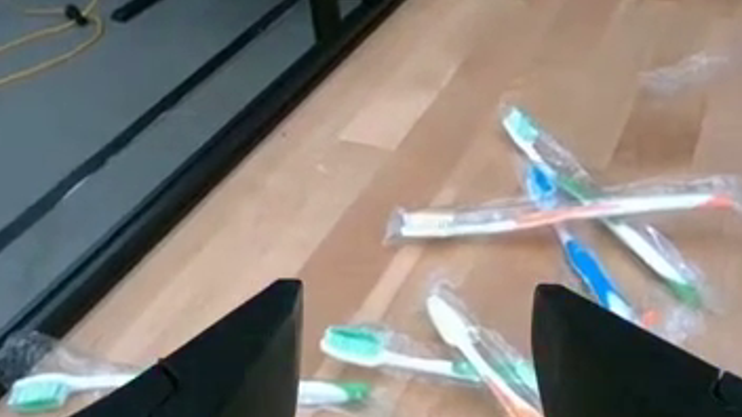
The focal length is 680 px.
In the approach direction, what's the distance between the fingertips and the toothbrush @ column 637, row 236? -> 10.3 inches.
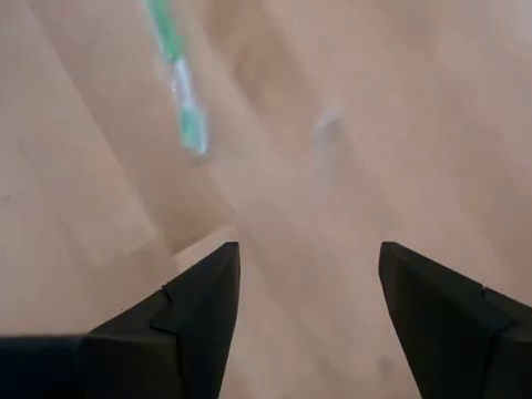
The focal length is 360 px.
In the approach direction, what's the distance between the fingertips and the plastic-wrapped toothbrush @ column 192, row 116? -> 5.9 inches.
